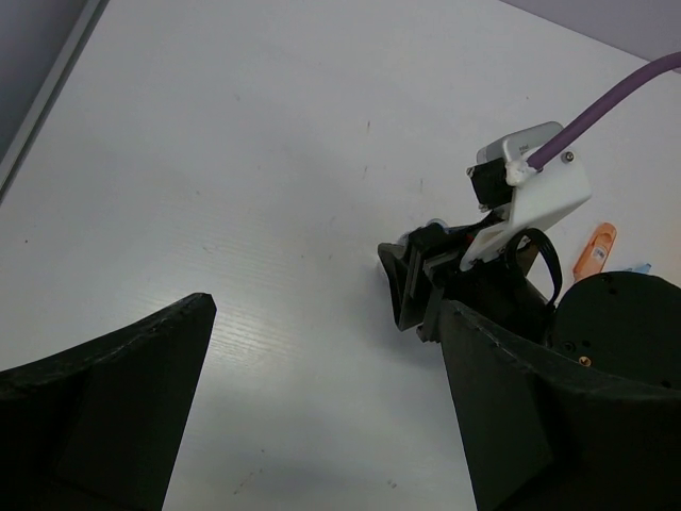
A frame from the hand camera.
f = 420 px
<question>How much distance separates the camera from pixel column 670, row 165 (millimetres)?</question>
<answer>551</answer>
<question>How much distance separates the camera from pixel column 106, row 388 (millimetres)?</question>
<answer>85</answer>
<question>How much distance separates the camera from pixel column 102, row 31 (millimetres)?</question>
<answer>417</answer>
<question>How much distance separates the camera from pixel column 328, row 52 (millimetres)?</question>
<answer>472</answer>
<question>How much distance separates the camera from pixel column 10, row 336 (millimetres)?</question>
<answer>331</answer>
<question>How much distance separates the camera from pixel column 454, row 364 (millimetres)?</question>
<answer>129</answer>
